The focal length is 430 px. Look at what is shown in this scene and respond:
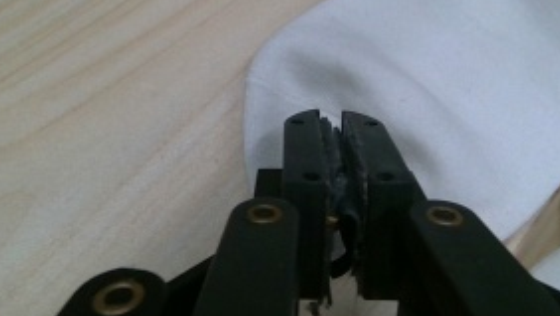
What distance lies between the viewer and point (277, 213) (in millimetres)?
71

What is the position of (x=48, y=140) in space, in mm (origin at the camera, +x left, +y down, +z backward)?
(62, -5, -118)

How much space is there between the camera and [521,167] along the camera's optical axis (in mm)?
117

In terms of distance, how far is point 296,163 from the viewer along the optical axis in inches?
3.18

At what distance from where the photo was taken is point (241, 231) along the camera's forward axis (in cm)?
6.7

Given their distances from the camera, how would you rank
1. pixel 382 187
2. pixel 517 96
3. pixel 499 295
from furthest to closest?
pixel 517 96 → pixel 382 187 → pixel 499 295

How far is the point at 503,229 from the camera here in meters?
0.108

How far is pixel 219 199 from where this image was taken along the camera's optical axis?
0.113 m

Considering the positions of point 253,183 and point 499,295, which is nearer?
point 499,295

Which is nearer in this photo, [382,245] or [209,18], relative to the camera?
[382,245]

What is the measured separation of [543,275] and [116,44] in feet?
0.414

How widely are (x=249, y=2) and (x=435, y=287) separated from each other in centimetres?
10.5

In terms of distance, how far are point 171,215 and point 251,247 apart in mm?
54

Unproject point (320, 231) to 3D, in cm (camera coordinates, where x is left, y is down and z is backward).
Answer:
(-0.7, 1.3, -7.6)

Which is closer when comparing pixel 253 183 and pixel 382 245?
pixel 382 245

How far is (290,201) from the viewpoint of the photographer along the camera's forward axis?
0.249ft

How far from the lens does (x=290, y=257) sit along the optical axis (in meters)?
0.061

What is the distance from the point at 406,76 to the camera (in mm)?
110

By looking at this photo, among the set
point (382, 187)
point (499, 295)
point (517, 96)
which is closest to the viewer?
point (499, 295)

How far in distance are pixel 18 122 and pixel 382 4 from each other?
112 millimetres

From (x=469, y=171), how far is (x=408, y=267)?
0.038 m

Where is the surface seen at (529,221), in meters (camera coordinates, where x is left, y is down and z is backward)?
(-0.066, 0.017, -0.112)
